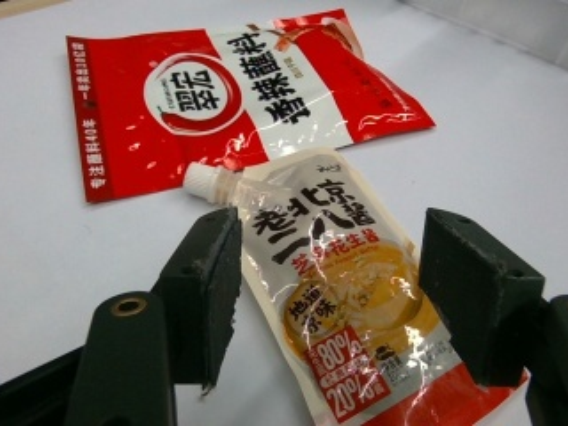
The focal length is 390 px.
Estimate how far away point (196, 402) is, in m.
0.150
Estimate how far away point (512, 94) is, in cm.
31.3
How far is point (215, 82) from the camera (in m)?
0.272
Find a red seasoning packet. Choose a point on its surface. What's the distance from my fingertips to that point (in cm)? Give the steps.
Where the fingertips would meet: at (331, 238), depth: about 11.4 cm
Red seasoning packet: at (236, 96), depth: about 26.4 cm
Forward = object depth - fingertip depth = 26.4 - 11.4 = 15.0 cm
Right of the fingertips: about -5.2 cm
Down from the fingertips: about -8.7 cm
Total distance = sqrt(forward^2 + right^2 + down^2) = sqrt(15.0^2 + (-5.2)^2 + (-8.7)^2) = 18.1 cm
